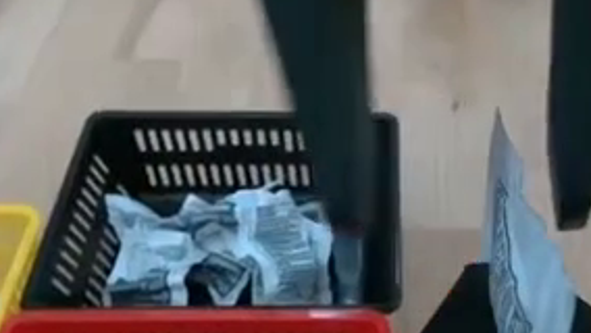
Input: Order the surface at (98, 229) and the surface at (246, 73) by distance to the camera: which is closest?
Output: The surface at (98, 229), it seems.
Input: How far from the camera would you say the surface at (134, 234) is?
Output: It's roughly 35.4 cm from the lens.
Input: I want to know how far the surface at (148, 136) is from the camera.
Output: Depth: 36.7 cm.
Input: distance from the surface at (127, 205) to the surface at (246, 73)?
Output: Somewhere around 12.8 cm.
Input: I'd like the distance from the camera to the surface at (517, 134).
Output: Depth: 39.6 cm.
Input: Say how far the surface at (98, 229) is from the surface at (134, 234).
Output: That's roughly 1.6 cm.
